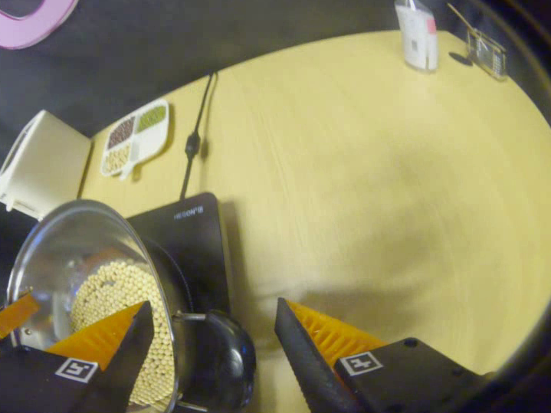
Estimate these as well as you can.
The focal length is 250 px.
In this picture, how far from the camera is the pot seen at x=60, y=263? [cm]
21cm
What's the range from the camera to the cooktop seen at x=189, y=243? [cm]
23cm
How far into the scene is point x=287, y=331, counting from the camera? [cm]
13cm
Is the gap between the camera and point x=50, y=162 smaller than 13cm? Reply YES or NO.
NO
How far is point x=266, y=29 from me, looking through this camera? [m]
0.34m
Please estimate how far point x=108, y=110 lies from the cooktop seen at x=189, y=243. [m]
0.43m
